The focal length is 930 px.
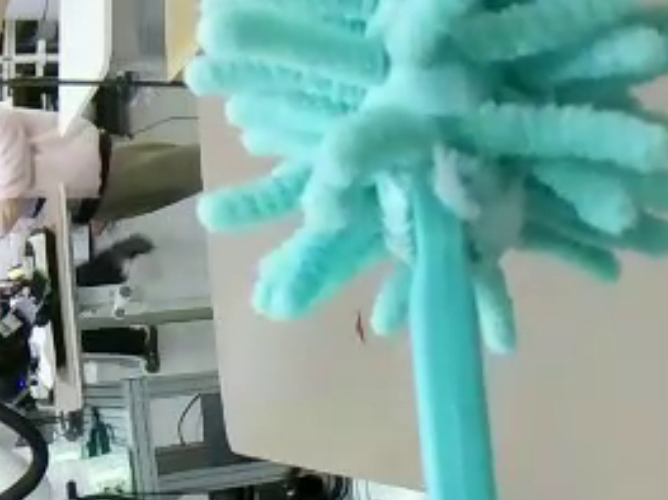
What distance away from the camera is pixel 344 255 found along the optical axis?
139mm

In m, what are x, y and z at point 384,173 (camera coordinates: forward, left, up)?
(0.127, -0.007, 0.011)

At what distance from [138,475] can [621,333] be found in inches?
74.33

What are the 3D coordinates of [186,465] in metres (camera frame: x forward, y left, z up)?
(2.431, 0.404, -0.572)

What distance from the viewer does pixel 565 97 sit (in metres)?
0.127

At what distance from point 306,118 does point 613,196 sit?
46mm

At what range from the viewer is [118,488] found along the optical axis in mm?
2322

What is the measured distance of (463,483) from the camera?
0.117 meters

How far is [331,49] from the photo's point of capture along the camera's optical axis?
5.18 inches

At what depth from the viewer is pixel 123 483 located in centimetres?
234.3

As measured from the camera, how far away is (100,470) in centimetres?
239.2

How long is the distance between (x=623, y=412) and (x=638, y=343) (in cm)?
5.4

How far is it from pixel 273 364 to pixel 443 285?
1005 mm

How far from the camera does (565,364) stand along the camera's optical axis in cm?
70.1

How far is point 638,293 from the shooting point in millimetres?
612

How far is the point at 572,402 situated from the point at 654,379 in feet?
0.347

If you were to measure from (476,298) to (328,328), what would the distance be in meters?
0.905

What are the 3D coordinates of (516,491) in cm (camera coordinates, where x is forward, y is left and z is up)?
(77.8, -15.8, -21.0)
